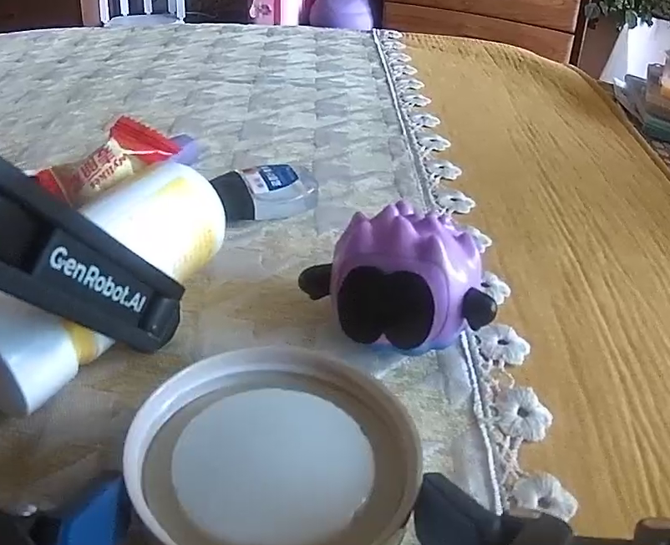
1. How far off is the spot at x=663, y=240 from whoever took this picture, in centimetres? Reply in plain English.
Roughly 31.3 centimetres from the viewpoint.
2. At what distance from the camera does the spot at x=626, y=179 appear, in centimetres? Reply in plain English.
Estimated at 36.9 centimetres.
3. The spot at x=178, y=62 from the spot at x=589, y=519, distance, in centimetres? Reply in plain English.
~43.5 centimetres
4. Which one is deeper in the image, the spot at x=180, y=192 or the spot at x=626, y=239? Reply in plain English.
The spot at x=626, y=239, it's more distant.
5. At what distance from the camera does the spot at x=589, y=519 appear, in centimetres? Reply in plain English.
16.8 centimetres.
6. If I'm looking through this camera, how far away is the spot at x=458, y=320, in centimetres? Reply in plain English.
20.3 centimetres from the camera.
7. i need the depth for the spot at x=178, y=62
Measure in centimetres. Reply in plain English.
46.9 centimetres from the camera.
